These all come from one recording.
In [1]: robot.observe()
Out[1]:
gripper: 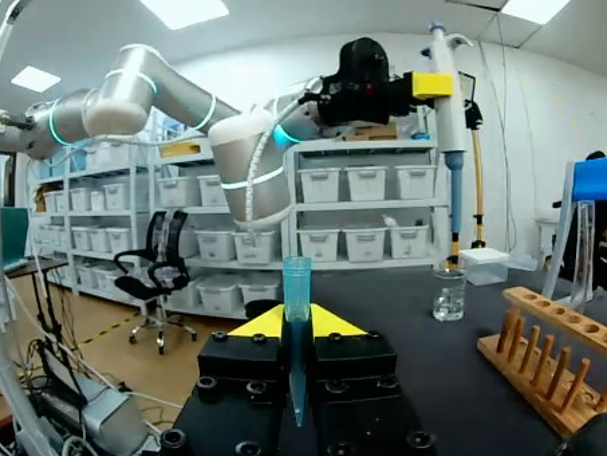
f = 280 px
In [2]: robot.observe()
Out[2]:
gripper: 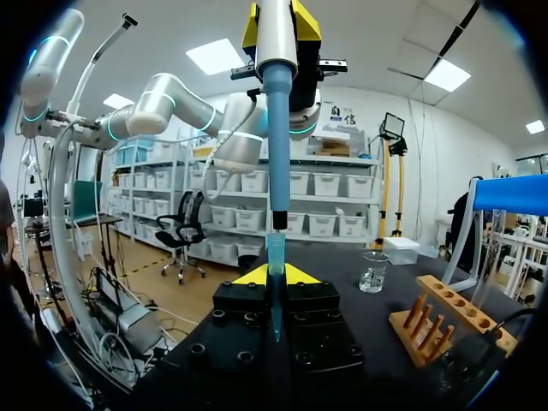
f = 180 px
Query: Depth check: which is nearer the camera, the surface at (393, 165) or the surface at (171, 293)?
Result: The surface at (171, 293).
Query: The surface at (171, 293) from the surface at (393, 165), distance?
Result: 9.8 feet.
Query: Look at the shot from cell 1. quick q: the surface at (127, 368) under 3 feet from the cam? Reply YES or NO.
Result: NO.
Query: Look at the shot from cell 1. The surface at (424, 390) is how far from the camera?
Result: 0.9 feet.
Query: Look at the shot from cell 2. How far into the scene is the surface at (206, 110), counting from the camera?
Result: 1.8 feet.
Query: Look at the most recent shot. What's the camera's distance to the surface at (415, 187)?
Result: 6.6 feet.
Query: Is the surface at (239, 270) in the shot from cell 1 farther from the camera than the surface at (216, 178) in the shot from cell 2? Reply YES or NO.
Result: YES.
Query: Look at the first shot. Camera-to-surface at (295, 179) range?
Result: 6.5 feet.
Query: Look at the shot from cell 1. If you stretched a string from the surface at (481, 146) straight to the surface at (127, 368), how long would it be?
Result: 10.8 feet.
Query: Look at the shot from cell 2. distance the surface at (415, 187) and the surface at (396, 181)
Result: 1.2 feet.
